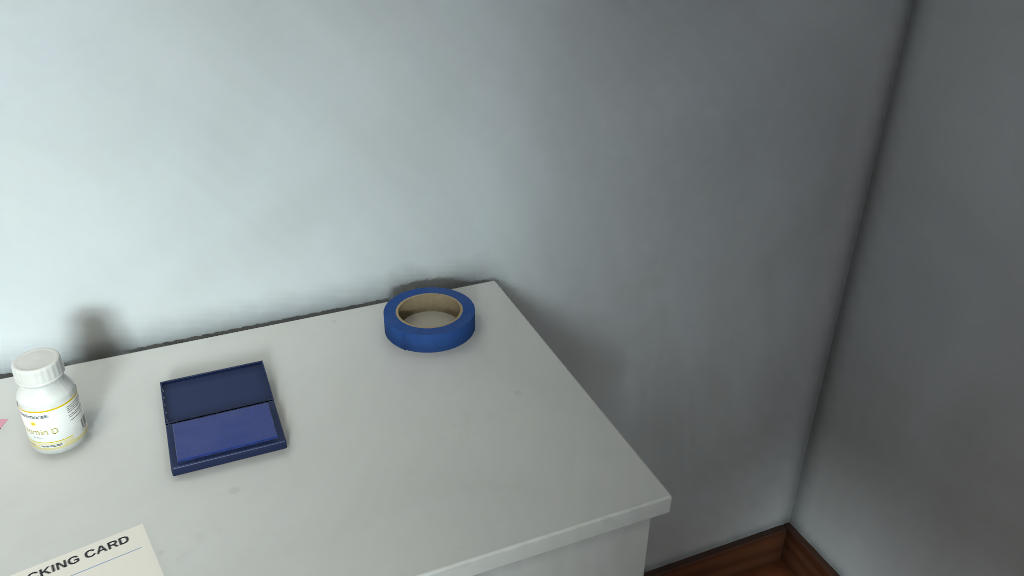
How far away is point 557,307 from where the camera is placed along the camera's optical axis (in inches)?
49.75

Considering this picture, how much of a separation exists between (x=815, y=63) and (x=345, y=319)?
0.76 meters

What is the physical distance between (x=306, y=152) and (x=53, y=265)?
303 millimetres

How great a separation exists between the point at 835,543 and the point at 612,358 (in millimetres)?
674

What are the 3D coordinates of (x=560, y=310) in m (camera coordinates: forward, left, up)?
(1.269, -0.072, -0.033)

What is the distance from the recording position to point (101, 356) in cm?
102.0

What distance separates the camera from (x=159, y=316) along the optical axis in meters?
1.02

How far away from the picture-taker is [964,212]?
124.5 centimetres

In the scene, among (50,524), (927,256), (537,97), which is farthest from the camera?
(927,256)

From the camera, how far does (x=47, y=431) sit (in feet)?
2.74

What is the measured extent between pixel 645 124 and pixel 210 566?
775 mm

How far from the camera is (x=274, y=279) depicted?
1062 mm

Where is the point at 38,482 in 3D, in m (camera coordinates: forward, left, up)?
(0.820, 0.453, -0.186)

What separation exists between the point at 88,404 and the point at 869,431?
1243mm

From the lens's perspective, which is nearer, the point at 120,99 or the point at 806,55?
the point at 120,99

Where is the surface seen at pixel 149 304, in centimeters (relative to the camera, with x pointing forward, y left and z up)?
(101.3, 42.8, -2.0)

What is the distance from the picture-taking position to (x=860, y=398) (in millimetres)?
1518

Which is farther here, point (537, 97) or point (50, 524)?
point (537, 97)

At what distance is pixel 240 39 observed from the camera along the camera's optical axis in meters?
0.92

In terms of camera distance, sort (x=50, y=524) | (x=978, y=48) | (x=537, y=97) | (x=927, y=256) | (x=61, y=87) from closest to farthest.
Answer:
(x=50, y=524) → (x=61, y=87) → (x=537, y=97) → (x=978, y=48) → (x=927, y=256)

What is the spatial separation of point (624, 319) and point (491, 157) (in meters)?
0.37

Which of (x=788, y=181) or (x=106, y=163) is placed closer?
(x=106, y=163)

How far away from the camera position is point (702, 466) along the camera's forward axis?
1.58m
